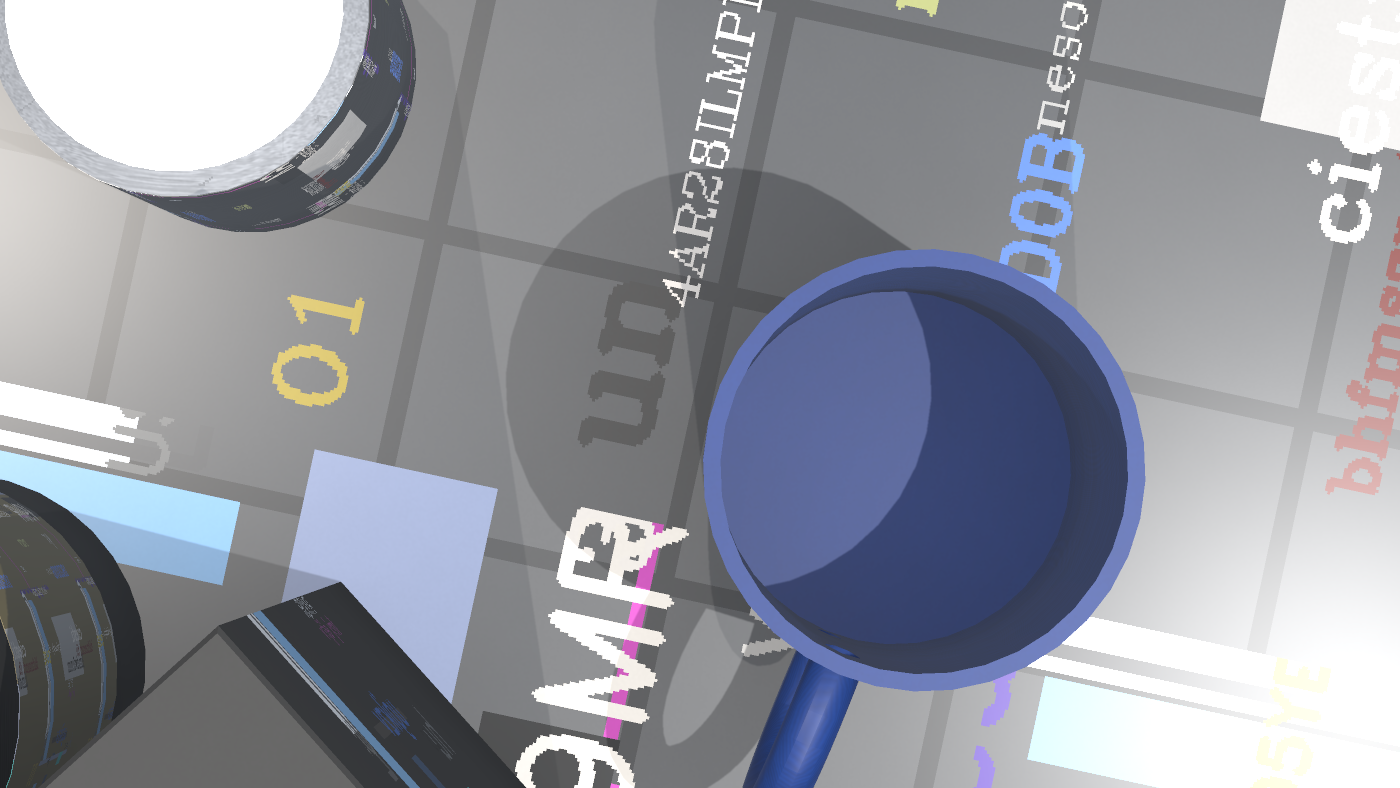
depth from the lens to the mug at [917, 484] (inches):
31.8
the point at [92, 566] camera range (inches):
30.7
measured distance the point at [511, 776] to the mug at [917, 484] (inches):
3.9
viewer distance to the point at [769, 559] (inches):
31.8
